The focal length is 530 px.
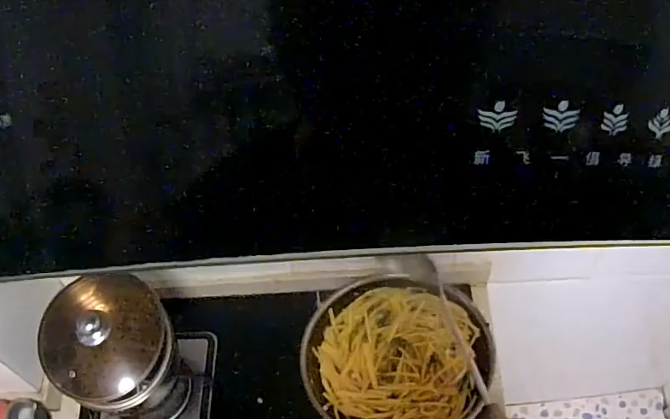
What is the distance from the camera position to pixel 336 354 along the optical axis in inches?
32.13

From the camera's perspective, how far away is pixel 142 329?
0.780m

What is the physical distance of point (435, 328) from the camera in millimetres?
832

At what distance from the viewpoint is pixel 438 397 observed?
0.762 m

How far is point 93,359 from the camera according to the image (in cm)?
75.9
